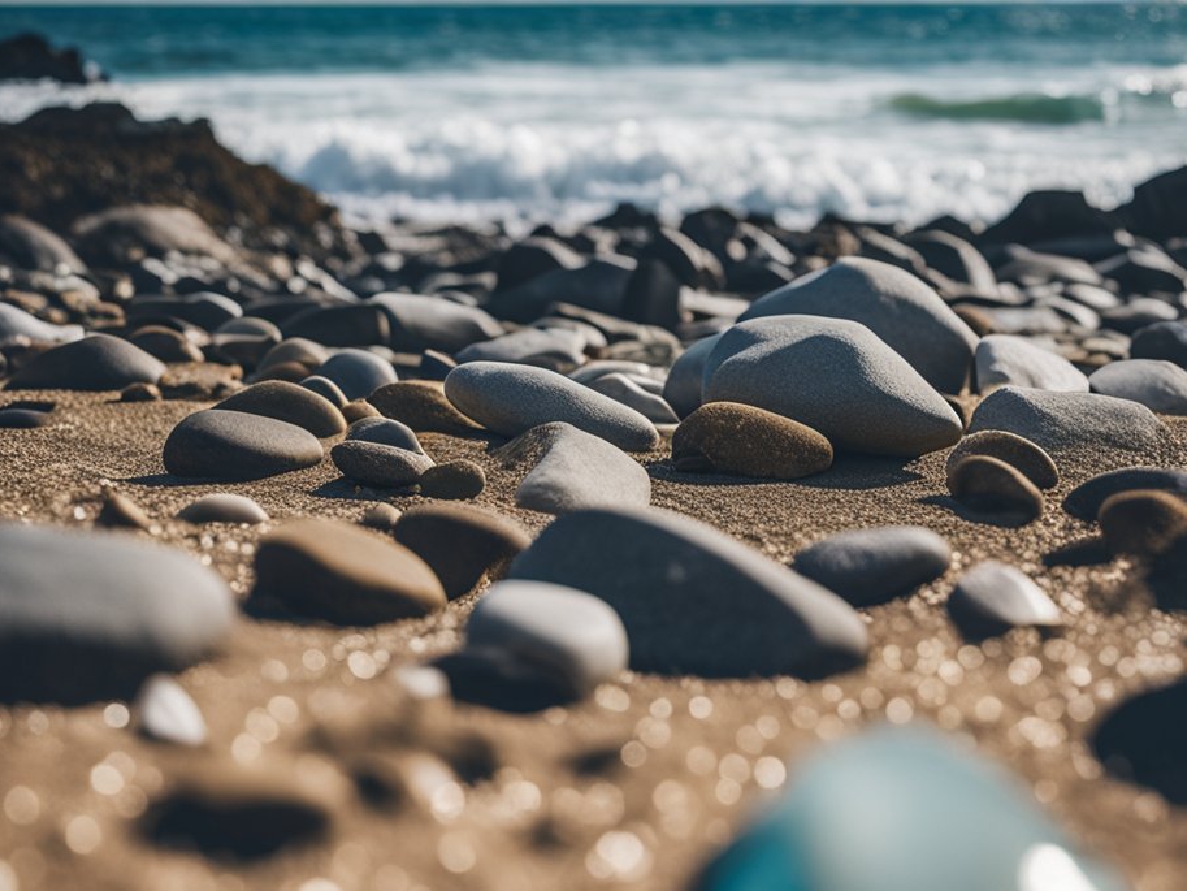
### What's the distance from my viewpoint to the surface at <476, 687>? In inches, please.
about 17 in

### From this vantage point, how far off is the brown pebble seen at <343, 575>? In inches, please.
about 19 in

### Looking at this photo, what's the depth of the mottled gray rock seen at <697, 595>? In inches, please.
about 18 in

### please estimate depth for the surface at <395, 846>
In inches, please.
about 14 in

